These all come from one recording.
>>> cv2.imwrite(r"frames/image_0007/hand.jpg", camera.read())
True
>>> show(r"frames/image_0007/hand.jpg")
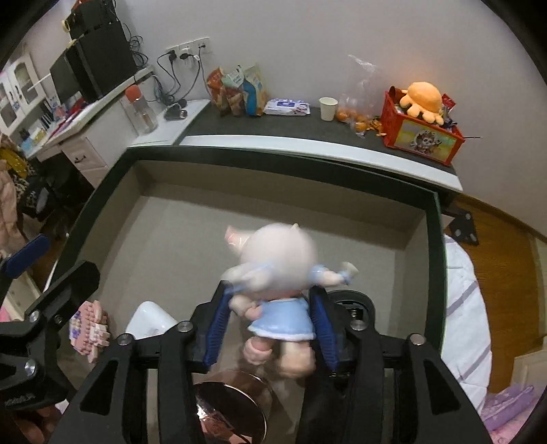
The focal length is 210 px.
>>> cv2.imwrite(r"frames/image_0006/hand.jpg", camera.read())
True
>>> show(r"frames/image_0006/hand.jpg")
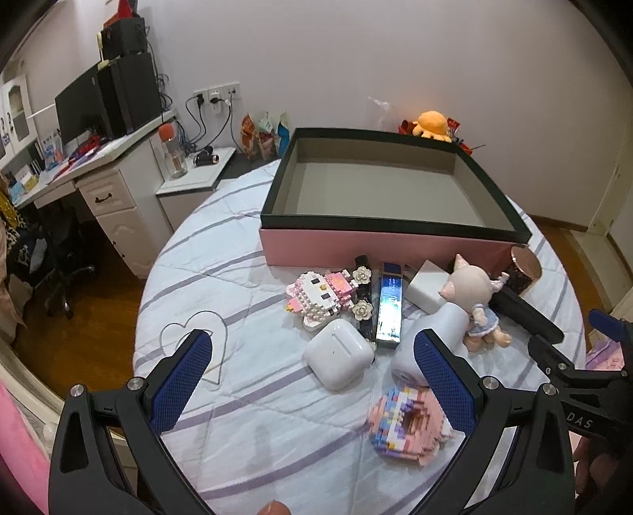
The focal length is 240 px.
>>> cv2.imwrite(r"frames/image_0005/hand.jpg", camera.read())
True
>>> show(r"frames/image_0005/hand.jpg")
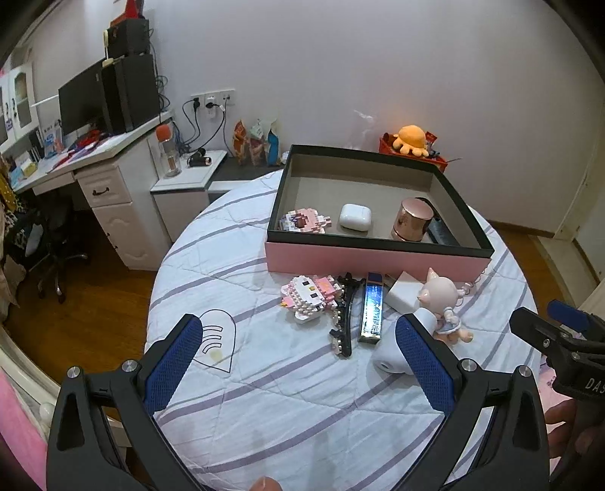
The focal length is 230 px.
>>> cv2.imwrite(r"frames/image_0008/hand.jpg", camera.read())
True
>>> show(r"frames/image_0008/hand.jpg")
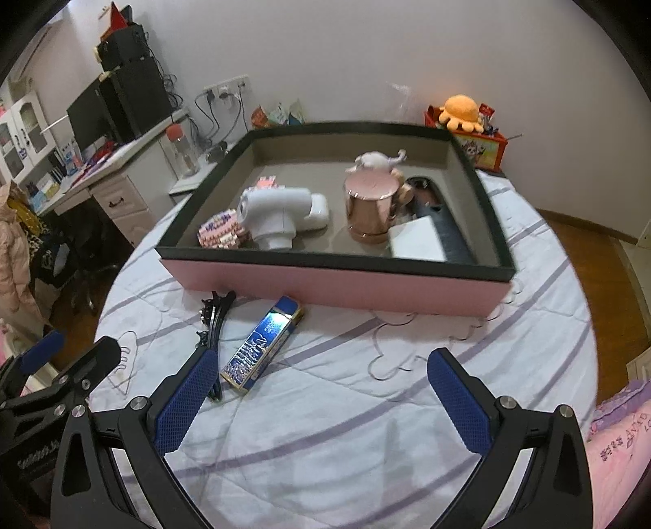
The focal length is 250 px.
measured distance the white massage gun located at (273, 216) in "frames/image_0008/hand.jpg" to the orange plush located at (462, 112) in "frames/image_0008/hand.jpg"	37.8 in
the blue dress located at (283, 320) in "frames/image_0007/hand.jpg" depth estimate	3.6 in
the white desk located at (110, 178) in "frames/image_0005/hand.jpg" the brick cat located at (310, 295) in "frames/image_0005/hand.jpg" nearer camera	The brick cat
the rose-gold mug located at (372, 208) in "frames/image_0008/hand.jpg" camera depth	7.5 in
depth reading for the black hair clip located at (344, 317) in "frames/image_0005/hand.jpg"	8.5 in
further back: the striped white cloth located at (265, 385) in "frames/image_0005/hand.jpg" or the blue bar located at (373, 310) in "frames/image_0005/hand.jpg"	The blue bar
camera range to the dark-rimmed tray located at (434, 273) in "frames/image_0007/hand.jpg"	3.9 in
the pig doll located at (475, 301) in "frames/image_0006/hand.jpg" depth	6.0 in
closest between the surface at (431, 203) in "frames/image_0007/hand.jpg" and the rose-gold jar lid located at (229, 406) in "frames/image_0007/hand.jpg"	The rose-gold jar lid located at (229, 406) in "frames/image_0007/hand.jpg"
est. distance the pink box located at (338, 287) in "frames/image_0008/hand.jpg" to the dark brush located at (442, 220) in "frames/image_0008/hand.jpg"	4.9 in
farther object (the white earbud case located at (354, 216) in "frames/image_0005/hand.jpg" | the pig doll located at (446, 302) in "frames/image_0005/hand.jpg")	The white earbud case
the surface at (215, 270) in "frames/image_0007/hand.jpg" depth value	6.3 in
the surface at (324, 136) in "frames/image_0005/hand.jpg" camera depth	44.6 in
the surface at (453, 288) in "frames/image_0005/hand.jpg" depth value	7.4 in
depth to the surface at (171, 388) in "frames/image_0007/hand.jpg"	1.8 in
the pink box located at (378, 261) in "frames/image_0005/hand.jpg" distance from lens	9.5 in
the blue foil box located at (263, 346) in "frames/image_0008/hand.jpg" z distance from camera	6.7 in
